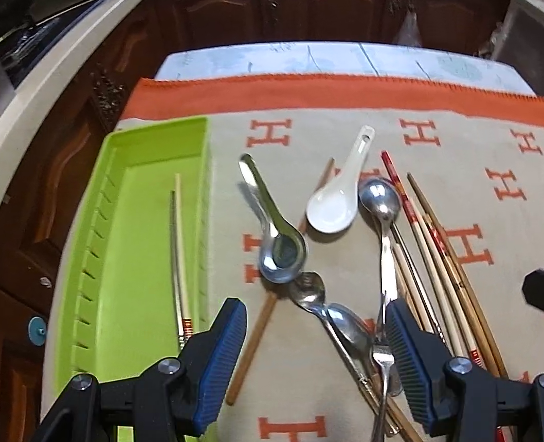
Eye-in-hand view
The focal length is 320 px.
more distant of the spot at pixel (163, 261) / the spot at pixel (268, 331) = The spot at pixel (163, 261)
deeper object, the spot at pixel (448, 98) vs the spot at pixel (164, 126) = The spot at pixel (448, 98)
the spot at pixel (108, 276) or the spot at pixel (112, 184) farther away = The spot at pixel (112, 184)
